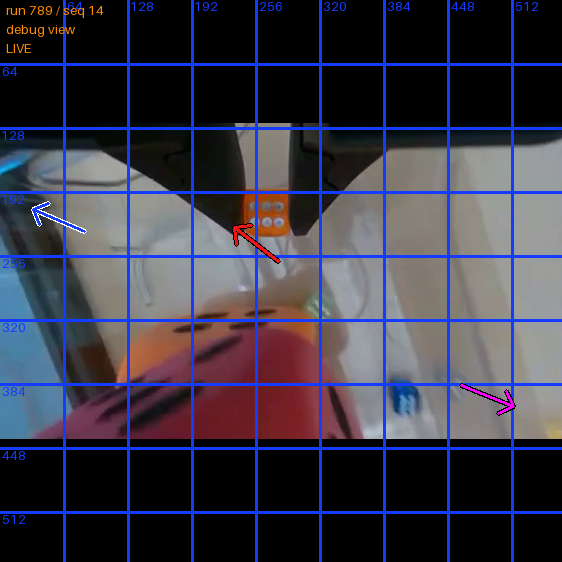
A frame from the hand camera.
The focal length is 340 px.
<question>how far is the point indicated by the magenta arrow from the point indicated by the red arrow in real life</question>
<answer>My estimate is 19.9 cm.</answer>
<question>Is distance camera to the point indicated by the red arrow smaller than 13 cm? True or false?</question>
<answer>True</answer>
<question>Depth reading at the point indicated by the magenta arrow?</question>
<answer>Roughly 19.3 cm.</answer>
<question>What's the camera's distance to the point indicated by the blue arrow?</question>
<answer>Its depth is about 21.6 cm.</answer>
